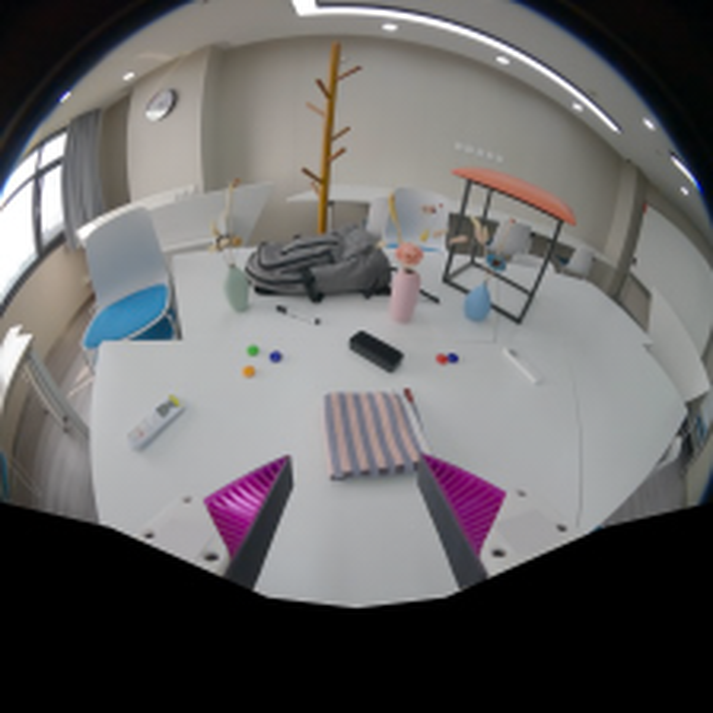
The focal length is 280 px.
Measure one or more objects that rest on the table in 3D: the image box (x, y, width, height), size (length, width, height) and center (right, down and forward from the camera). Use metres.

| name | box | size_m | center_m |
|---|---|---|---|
| white remote control | [127, 395, 58, 54] | [0.152, 0.054, 0.026] | [-0.420, 0.144, 0.456] |
| striped cloth | [325, 392, 102, 89] | [0.175, 0.172, 0.029] | [0.033, 0.143, 0.508] |
| black case | [350, 331, 54, 41] | [0.127, 0.056, 0.032] | [0.045, -0.007, 0.664] |

